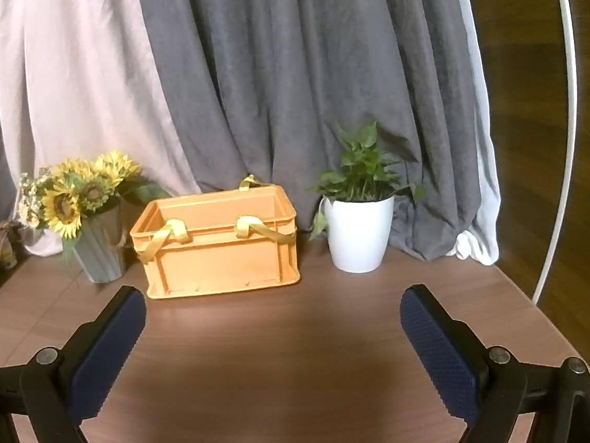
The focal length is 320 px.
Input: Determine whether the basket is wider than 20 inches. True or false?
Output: false
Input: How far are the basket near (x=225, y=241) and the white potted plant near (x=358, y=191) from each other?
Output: approximately 10.1 inches
